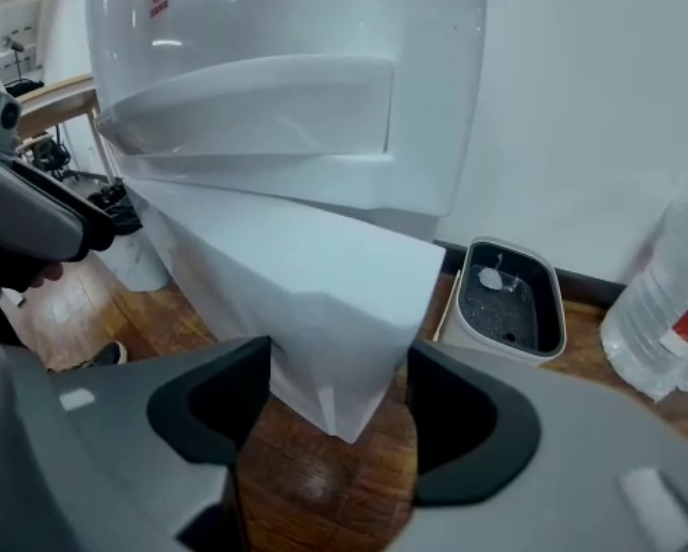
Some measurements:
Prompt: closer one? the small white bin near <508, 299> / pixel <461, 312>
Response: pixel <461, 312>

Prompt: Does pixel <153, 278> lie farther from the camera than pixel <386, 107>? (Y/N)
Response: Y

Prompt: How much extra distance from the camera does pixel <159, 305> have compared with pixel <406, 204>? Report lengths in m.
Response: roughly 0.407m

Prompt: how far away is the small white bin near <508, 299> from pixel <461, 312>
Report lengths in m.
Response: roughly 0.155m

